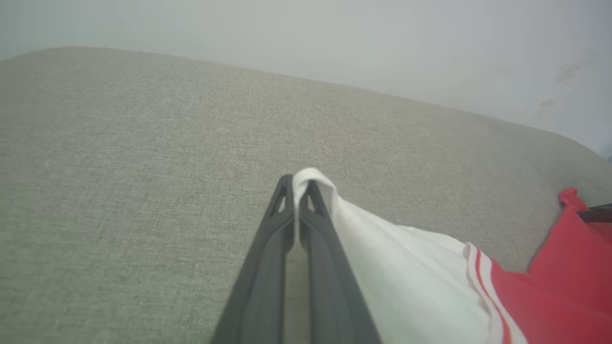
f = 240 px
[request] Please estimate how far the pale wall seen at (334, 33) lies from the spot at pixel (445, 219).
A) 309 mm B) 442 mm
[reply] B
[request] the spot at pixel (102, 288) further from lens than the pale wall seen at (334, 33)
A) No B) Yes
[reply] A
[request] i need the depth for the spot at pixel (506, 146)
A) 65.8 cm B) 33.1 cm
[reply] B
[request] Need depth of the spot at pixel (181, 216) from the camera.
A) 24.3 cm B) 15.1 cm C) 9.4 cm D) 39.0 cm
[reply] B
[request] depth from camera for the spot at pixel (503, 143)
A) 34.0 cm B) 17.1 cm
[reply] A
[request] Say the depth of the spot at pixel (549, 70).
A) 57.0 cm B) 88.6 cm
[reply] A
